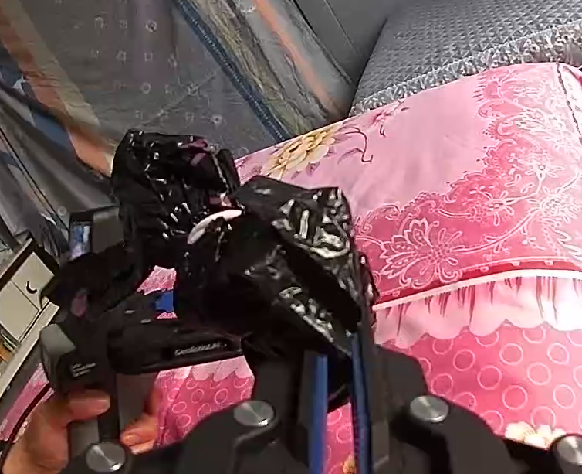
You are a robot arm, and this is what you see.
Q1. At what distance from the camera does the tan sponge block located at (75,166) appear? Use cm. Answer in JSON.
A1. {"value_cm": null}

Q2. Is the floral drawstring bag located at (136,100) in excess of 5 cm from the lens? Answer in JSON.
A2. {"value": null}

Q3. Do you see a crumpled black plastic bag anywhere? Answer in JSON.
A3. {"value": true}

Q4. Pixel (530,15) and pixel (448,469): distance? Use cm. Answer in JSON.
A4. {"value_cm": 122.4}

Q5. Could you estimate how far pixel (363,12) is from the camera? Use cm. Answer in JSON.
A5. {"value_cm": 182.5}

